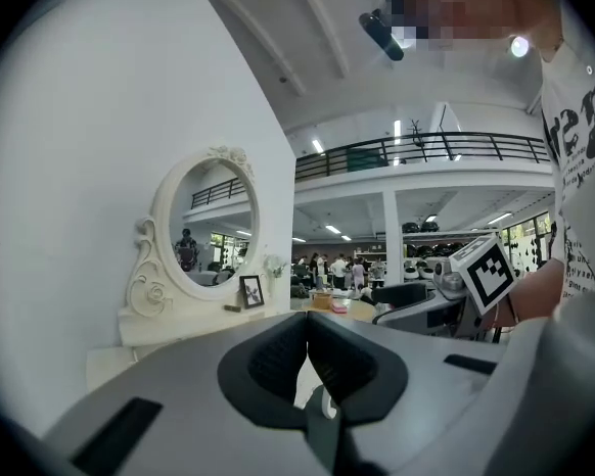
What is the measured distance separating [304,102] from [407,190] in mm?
3386

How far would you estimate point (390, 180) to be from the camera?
2.555 meters

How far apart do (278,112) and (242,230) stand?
4386 mm

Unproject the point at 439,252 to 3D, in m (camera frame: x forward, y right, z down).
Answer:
(2.286, 2.692, 0.292)

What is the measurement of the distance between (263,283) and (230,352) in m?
0.886

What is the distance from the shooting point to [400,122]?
9.894 feet

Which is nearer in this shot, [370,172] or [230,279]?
[230,279]

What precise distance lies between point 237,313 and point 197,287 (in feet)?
0.701

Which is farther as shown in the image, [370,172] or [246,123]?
[370,172]

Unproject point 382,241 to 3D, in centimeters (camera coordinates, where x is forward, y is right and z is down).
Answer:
(529.6, 318.9, 13.8)

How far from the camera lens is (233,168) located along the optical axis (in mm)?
736

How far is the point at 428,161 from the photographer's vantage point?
2.318 metres

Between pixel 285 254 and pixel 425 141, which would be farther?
pixel 425 141

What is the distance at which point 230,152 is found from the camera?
26.26 inches

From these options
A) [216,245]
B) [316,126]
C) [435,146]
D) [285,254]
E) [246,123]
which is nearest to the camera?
[216,245]

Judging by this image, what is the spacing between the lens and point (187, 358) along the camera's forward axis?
4.8cm

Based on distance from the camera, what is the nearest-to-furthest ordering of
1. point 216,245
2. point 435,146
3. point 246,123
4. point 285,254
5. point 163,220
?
1. point 163,220
2. point 216,245
3. point 246,123
4. point 285,254
5. point 435,146

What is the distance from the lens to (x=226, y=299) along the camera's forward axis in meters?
0.671

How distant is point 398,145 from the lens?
9.139ft

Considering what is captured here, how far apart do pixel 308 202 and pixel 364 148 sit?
1.816 m

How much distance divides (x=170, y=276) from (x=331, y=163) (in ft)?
11.516

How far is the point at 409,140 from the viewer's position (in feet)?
8.893

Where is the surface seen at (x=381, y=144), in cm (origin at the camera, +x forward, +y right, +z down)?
(287.0, 187.3, -211.7)
